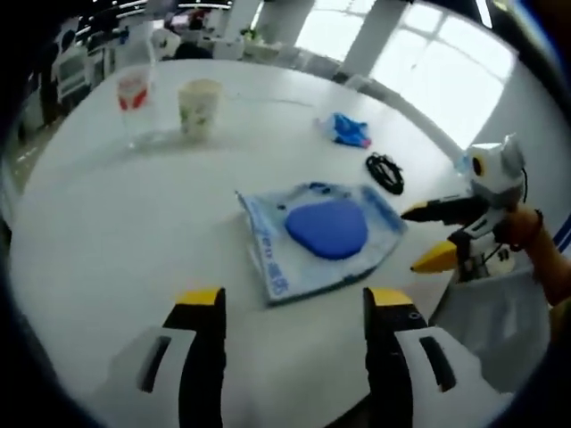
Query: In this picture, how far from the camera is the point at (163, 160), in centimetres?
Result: The camera is 19.7 centimetres from the point at (163, 160).
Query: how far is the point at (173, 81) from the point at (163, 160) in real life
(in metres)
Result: My estimate is 0.399 metres.
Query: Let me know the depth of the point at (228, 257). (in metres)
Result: Estimated at 0.158 metres.
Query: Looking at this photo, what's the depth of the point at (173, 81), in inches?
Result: That's 14.7 inches.
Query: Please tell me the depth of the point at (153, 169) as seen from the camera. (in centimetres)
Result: That's 18.3 centimetres.
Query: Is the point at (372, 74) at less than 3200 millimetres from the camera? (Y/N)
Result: Y
